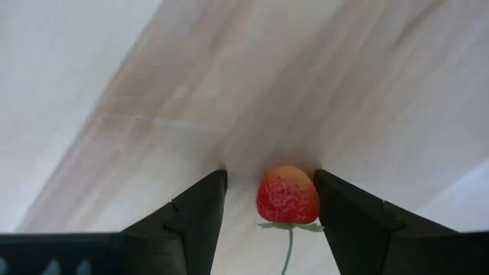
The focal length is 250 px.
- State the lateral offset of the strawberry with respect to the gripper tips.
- right 0.2 inches
